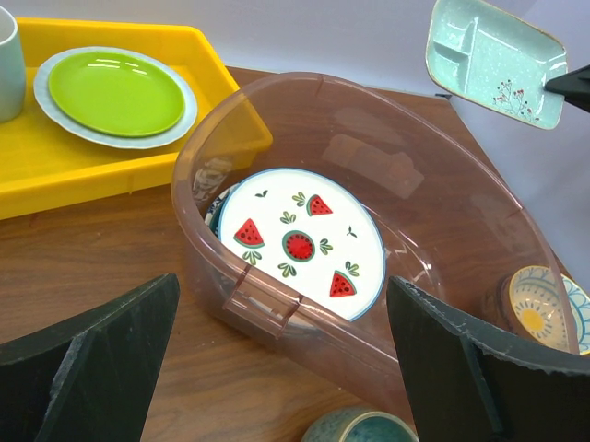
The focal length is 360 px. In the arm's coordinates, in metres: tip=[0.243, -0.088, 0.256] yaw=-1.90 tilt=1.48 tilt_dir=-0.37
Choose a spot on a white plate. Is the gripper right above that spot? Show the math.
White plate: at (159, 140)
Spot straight below the gripper: (192, 394)
Error right in the image ~ -0.090 m
Error up in the image ~ 0.269 m
Image right, in the arm's axes = (cos(yaw), sin(yaw)) = (cos(-1.90), sin(-1.90)) = (-0.323, -0.946)
Image up, in the arm's axes = (-sin(yaw), cos(yaw)) = (0.946, -0.323)
Move = error right * image right + error up * image up = -0.090 * (-0.323, -0.946) + 0.269 * (0.946, -0.323) = (0.284, -0.002) m
Goal = tip + move = (0.243, -0.088) + (0.284, -0.002) = (0.527, -0.090) m
Distance to move = sqrt(0.284**2 + (-0.002)**2) = 0.284 m
Lined up (within 0.02 m)? 0.284 >= 0.02, so no
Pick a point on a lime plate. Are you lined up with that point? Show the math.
Lime plate: at (113, 92)
Spot straight below the gripper: (192, 394)
Error right in the image ~ -0.158 m
Error up in the image ~ 0.329 m
Image right, in the arm's axes = (cos(yaw), sin(yaw)) = (cos(-1.90), sin(-1.90)) = (-0.323, -0.946)
Image up, in the arm's axes = (-sin(yaw), cos(yaw)) = (0.946, -0.323)
Move = error right * image right + error up * image up = -0.158 * (-0.323, -0.946) + 0.329 * (0.946, -0.323) = (0.362, 0.043) m
Goal = tip + move = (0.243, -0.088) + (0.362, 0.043) = (0.605, -0.045) m
Distance to move = sqrt(0.362**2 + 0.043**2) = 0.365 m
Lined up (within 0.02 m)? 0.365 >= 0.02, so no
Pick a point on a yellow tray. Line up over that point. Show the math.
Yellow tray: at (41, 168)
Spot straight below the gripper: (192, 394)
Error right in the image ~ -0.199 m
Error up in the image ~ 0.214 m
Image right, in the arm's axes = (cos(yaw), sin(yaw)) = (cos(-1.90), sin(-1.90)) = (-0.323, -0.946)
Image up, in the arm's axes = (-sin(yaw), cos(yaw)) = (0.946, -0.323)
Move = error right * image right + error up * image up = -0.199 * (-0.323, -0.946) + 0.214 * (0.946, -0.323) = (0.267, 0.119) m
Goal = tip + move = (0.243, -0.088) + (0.267, 0.119) = (0.510, 0.031) m
Distance to move = sqrt(0.267**2 + 0.119**2) = 0.292 m
Lined up to begin with (within 0.02 m)? 0.292 >= 0.02, so no
